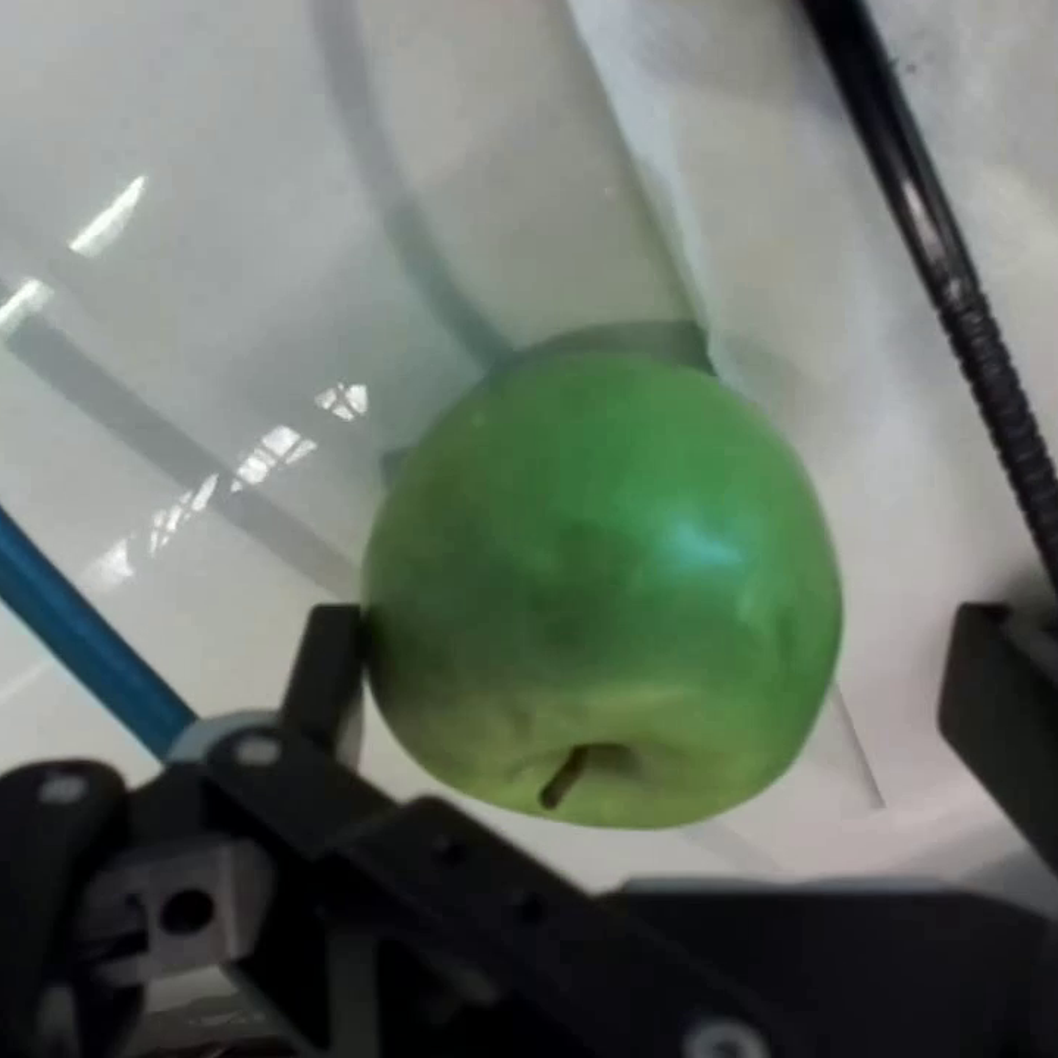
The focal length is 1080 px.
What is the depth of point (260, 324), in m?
0.17
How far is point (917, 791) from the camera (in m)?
0.25
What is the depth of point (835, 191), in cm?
15.7
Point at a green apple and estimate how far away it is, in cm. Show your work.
Pixel: (601, 585)
Edge pixels: (365, 578), (839, 601)
Size in the image = √((839 - 365)² + (601 - 578)²) = 475 px
True size ≈ 6.6 cm
Depth = focal length × true size / size in the image = 1080 × 6.6 / 475 = 15.0 cm
